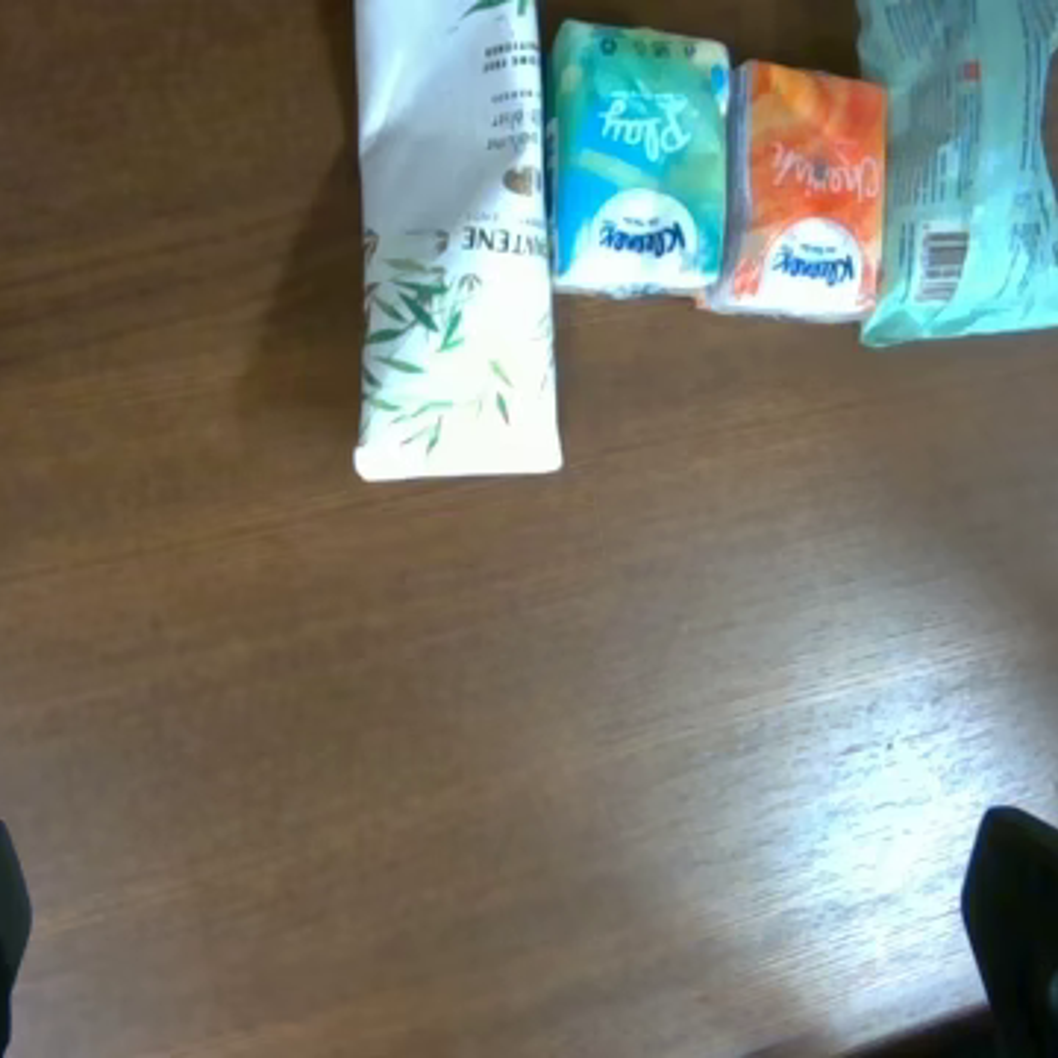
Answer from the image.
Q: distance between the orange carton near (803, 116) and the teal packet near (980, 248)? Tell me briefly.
Just about 2.9 inches.

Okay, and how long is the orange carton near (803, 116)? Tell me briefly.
Approximately 2.9 inches.

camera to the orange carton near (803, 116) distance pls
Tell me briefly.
Depth: 11.5 inches.

